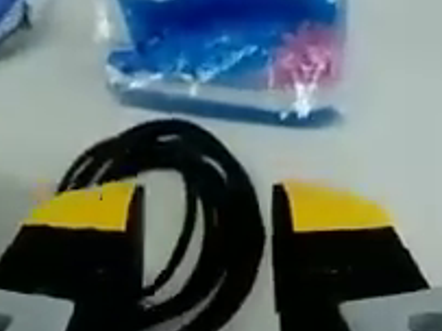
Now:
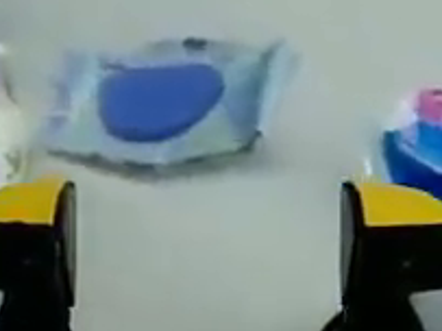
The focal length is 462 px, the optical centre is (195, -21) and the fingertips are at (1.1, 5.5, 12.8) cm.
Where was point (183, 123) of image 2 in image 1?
out of view
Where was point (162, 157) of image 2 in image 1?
out of view
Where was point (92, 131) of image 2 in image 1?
out of view
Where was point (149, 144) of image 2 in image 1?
out of view
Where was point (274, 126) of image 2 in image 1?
[57, 3]
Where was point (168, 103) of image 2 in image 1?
out of view
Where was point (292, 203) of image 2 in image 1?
[70, 71]
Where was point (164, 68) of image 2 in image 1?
out of view
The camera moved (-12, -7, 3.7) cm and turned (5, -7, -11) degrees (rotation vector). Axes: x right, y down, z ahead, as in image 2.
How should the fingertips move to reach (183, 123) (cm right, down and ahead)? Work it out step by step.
Same point in image 1: out of view, so can't triangulate
Estimated depth ≈ 32.7 cm
Right of the camera ≈ -0.8 cm
Down from the camera ≈ 10.6 cm
From the fingertips = (right, down, depth) − fingertips = (-0.8, 10.6, 32.7) − (1.1, 5.5, 12.8) = (-1.9, 5.1, 19.9) cm
Between the fingers? no
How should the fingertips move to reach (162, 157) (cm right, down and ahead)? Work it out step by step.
Same point in image 1: out of view, so can't triangulate
Estimated depth ≈ 30.6 cm
Right of the camera ≈ -2.3 cm
Down from the camera ≈ 12.5 cm
From the fingertips = (right, down, depth) − fingertips = (-2.3, 12.5, 30.6) − (1.1, 5.5, 12.8) = (-3.4, 7.0, 17.8) cm
Between the fingers? no
